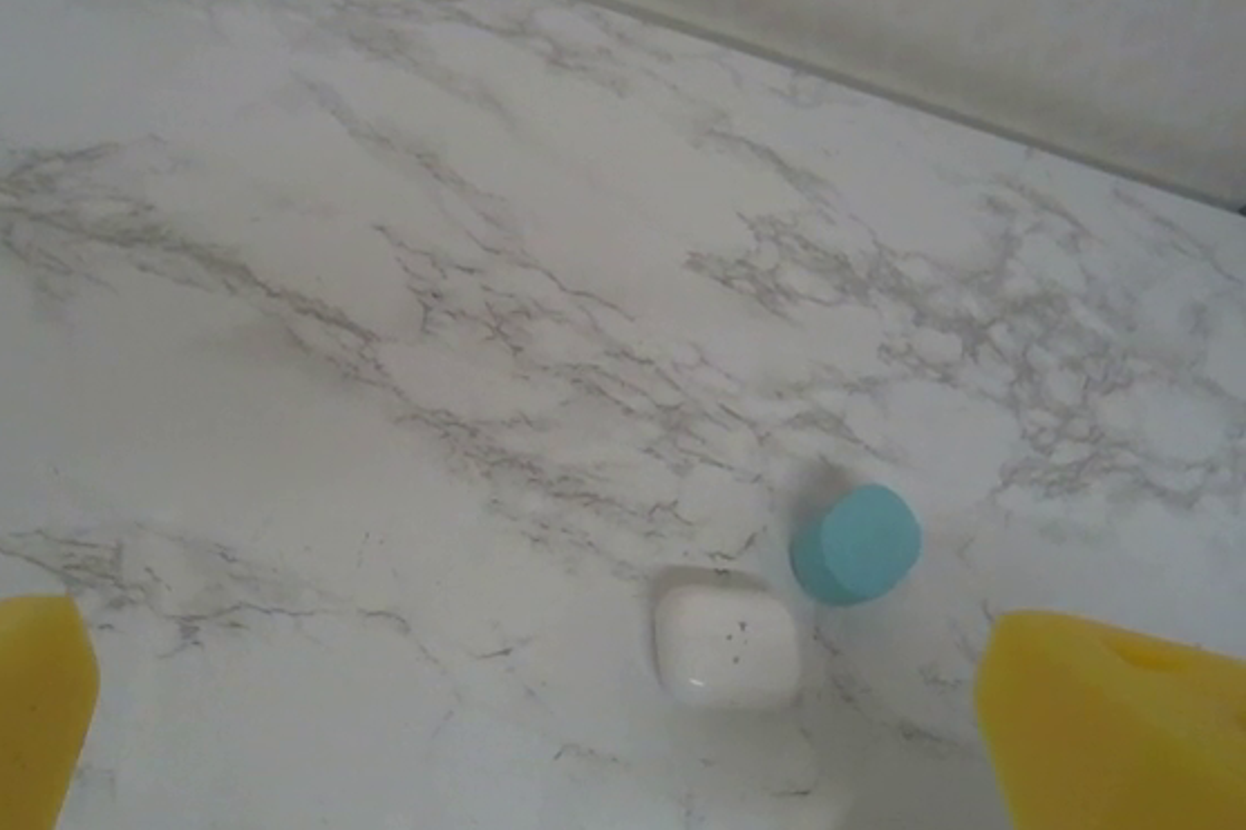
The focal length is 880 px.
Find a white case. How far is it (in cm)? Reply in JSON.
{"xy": [728, 645], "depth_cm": 32.4}
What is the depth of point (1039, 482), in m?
0.464
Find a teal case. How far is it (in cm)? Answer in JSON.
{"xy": [855, 542], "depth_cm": 36.4}
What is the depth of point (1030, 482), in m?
0.461
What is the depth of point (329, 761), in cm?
27.5
